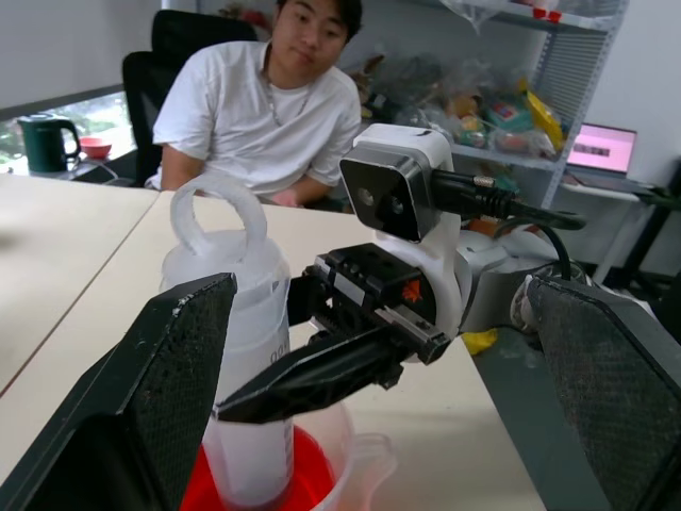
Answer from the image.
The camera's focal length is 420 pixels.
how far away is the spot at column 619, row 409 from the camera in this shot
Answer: 6.9cm.
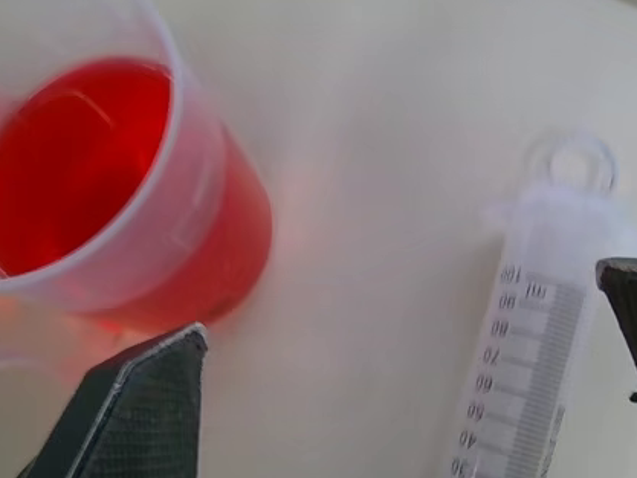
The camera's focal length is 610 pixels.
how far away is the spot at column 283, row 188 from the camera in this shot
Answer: 22.7cm.
